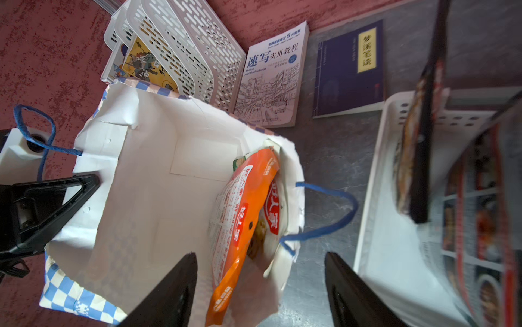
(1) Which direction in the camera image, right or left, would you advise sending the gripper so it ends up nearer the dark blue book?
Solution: right
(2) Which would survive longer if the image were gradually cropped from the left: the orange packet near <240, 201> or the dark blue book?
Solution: the dark blue book
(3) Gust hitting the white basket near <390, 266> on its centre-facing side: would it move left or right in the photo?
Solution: right
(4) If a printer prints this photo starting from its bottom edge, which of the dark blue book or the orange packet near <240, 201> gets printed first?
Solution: the orange packet
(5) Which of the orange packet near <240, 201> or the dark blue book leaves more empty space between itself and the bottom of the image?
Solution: the dark blue book
